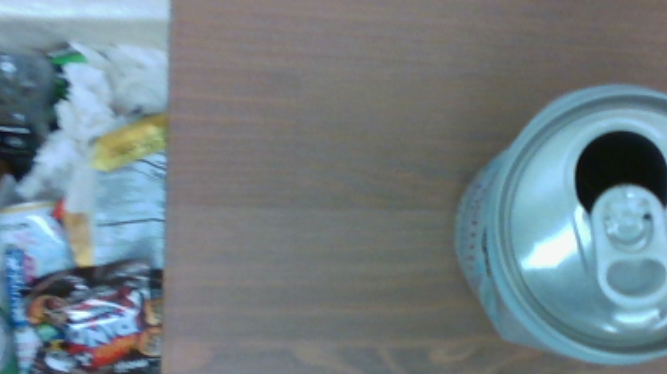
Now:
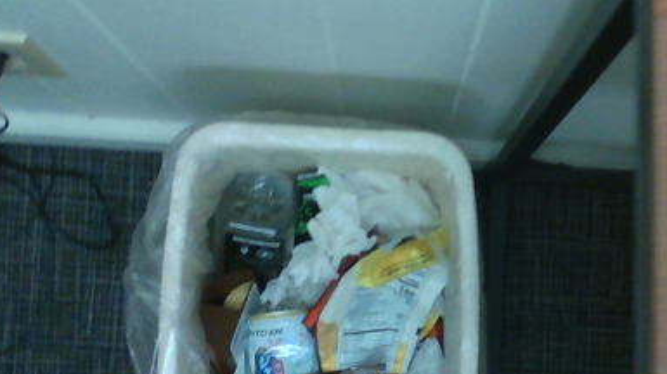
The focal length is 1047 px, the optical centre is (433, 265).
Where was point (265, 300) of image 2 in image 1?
[21, 192]
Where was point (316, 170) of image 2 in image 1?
[68, 46]
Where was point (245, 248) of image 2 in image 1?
out of view
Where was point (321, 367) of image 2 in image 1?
[75, 263]
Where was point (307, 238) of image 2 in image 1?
[58, 121]
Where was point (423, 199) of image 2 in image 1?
hidden
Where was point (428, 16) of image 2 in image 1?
out of view
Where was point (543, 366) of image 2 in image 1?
hidden
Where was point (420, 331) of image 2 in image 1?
hidden
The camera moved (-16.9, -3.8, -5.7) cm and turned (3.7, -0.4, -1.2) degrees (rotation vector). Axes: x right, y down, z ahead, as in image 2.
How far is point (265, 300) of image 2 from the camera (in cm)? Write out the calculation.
Same point in image 1: (21, 192)
Lens distortion: small
Without the rotation = (21, 192) rotated by (-3.7, 0.4, 1.2) degrees = (31, 251)
Parallax in x = 31 - 265 = -234 px
Pixels from centre = 31 - 433 = -402 px
Depth = (focal length · move right - pixels from centre · move ahead) / parallax = (1047 · (-16.9) - (-402) · (-5.7)) / (-234) = (-17694.3 - 2291.4) / (-234) = -19985.7 / (-234) = 85.4 cm
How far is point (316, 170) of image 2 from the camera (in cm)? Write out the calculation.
Same point in image 1: (68, 46)
Lens distortion: small
Without the rotation = (68, 46) rotated by (-3.7, 0.4, 1.2) degrees = (84, 109)
Parallax in x = 84 - 316 = -232 px
Pixels from centre = 84 - 433 = -349 px
Depth = (focal length · move right - pixels from centre · move ahead) / parallax = (1047 · (-16.9) - (-349) · (-5.7)) / (-232) = (-17694.3 - 1989.3) / (-232) = -19683.6 / (-232) = 84.8 cm
